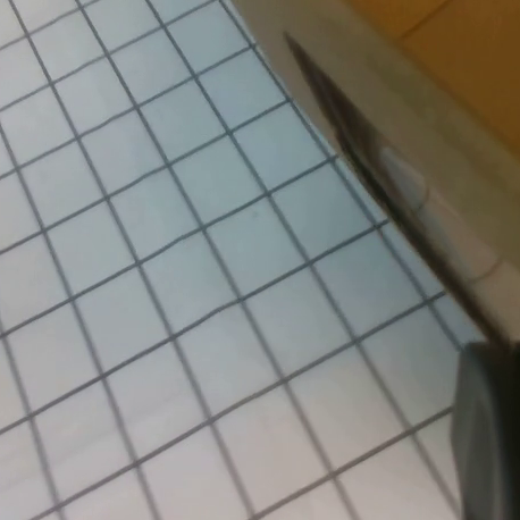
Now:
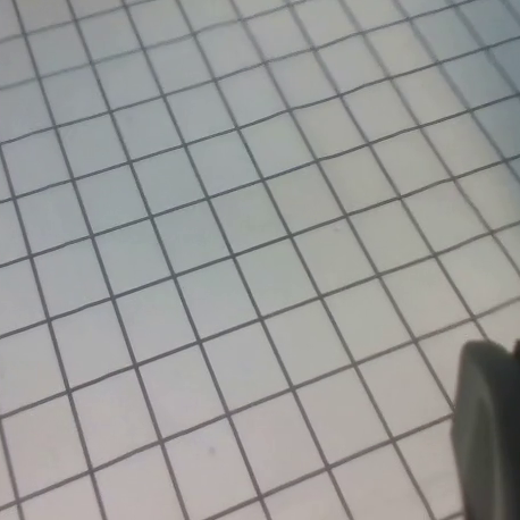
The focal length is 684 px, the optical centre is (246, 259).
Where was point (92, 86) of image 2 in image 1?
out of view
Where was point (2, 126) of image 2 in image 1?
out of view
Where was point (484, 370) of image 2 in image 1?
on the gripper
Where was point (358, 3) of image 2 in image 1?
out of view
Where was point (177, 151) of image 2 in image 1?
out of view
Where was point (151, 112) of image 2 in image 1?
out of view
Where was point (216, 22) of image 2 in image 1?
out of view
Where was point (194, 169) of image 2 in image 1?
out of view
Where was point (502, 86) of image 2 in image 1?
out of view
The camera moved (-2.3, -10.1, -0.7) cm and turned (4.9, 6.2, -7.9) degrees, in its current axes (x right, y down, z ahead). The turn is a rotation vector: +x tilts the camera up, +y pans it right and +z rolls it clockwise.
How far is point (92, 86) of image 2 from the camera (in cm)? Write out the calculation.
In image 1: out of view, so can't triangulate
Estimated depth: about 52.5 cm
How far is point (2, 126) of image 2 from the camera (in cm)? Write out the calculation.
In image 1: out of view, so can't triangulate
Estimated depth: about 50.7 cm
